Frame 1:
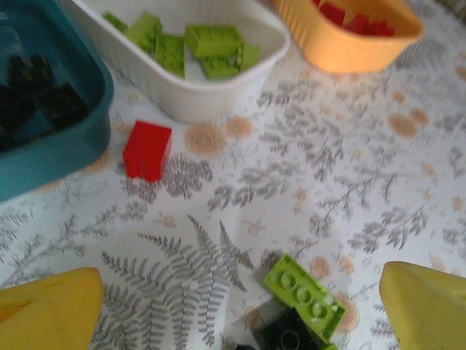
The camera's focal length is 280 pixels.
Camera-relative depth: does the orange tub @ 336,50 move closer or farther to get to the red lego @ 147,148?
Closer
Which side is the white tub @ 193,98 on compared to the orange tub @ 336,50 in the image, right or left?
Left
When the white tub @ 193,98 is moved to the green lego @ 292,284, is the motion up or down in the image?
Down
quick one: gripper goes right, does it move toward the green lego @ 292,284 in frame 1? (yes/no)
Yes
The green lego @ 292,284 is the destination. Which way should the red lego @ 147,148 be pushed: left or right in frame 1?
Right
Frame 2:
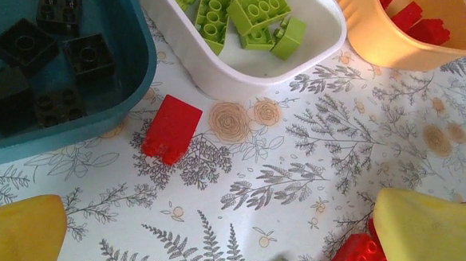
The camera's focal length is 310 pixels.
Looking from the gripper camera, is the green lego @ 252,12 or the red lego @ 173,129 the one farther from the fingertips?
The green lego
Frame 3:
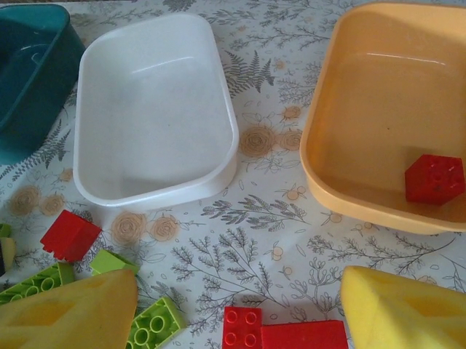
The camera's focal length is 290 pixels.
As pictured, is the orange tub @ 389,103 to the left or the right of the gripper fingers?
Right
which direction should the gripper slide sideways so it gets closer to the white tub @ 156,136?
Left
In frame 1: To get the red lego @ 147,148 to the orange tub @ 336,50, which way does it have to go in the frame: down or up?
Up
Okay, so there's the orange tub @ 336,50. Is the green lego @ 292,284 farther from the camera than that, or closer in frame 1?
Closer
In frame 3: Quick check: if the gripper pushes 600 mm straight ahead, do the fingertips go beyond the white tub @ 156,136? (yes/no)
Yes
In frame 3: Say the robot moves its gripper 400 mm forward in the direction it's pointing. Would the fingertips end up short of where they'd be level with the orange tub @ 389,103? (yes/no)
No
